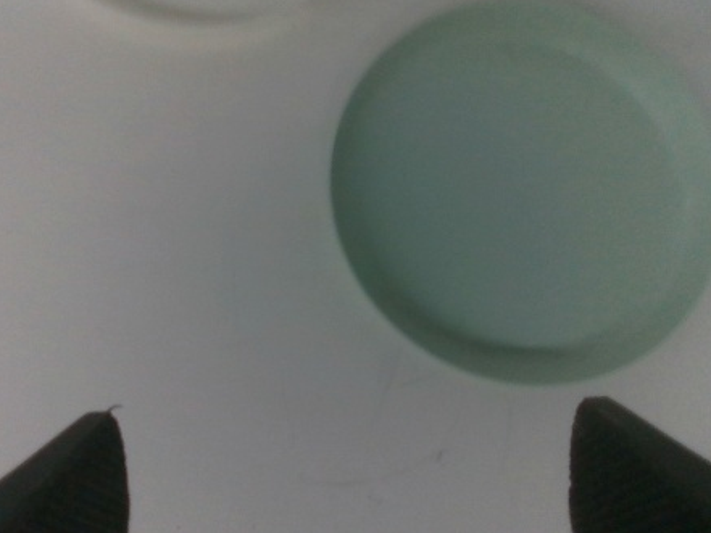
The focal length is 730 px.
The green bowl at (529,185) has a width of 189 millimetres.
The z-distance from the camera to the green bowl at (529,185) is 351 millimetres.
